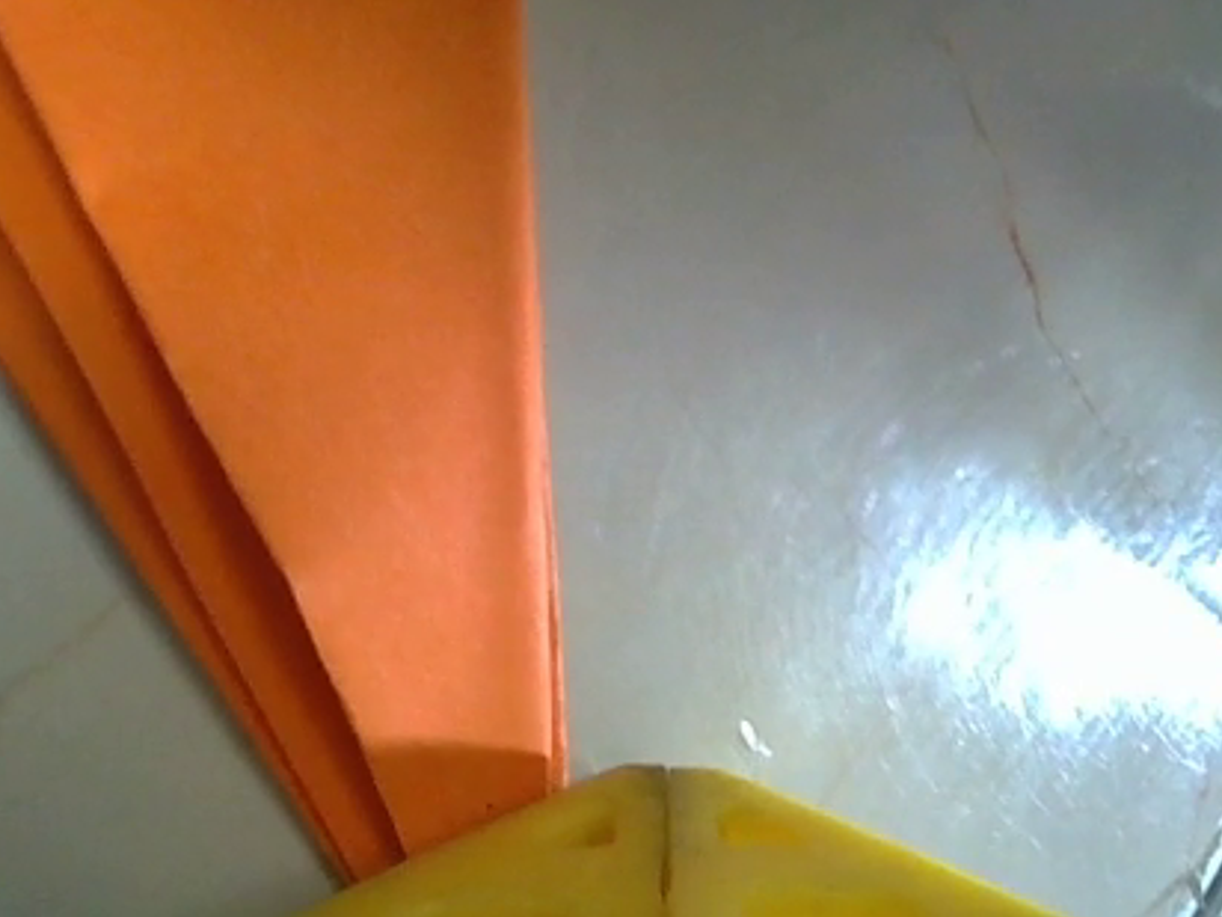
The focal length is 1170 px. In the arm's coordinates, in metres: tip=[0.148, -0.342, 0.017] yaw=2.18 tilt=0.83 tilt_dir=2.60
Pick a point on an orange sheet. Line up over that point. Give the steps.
Orange sheet: pixel (167, 66)
Going straight down, the gripper lands at: (635, 816)
Error right in the image: about -0.036 m
Error up in the image: about 0.057 m
Image right, in the arm's axes = (cos(yaw), sin(yaw)) = (cos(2.18), sin(2.18)) = (-0.572, 0.820)
Image up, in the arm's axes = (-sin(yaw), cos(yaw)) = (-0.820, -0.572)
Move = error right * image right + error up * image up = -0.036 * (-0.572, 0.820) + 0.057 * (-0.820, -0.572) = (-0.026, -0.062) m
Target = tip + move = (0.148, -0.342) + (-0.026, -0.062) = (0.122, -0.404) m
Distance to move = sqrt((-0.026)^2 + (-0.062)^2) = 0.067 m
Lined up before moving (within 0.02 m)? 0.067 >= 0.02, so no
